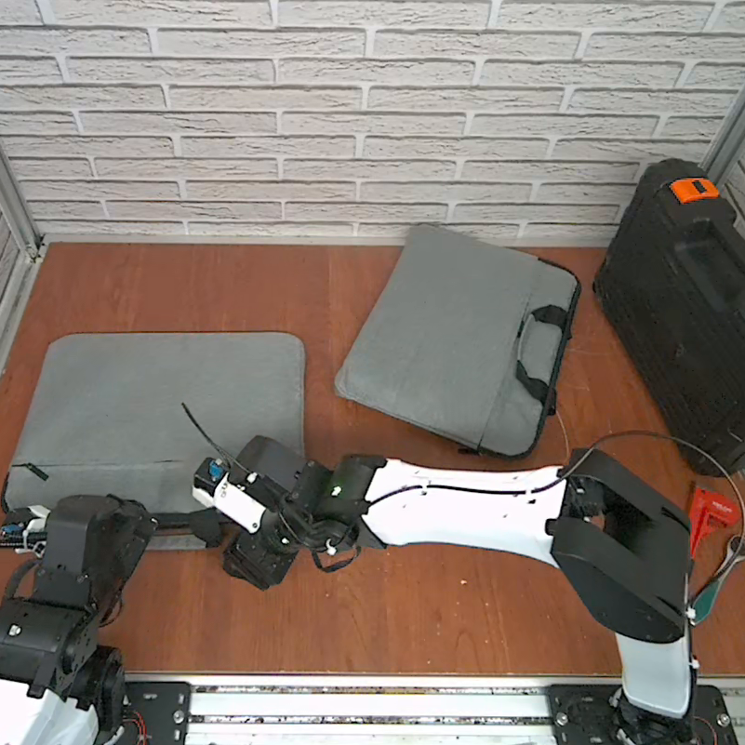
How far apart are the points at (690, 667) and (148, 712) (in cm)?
56.1
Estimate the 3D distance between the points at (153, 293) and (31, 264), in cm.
26.7
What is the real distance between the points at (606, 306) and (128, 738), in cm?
90.7
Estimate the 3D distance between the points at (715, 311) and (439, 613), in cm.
51.4
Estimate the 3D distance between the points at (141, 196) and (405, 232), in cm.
48.2
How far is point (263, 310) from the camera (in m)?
1.128
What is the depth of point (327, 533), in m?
0.616
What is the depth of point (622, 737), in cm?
73.6
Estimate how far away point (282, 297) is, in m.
1.151
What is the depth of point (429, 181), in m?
1.178
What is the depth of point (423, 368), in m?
1.022
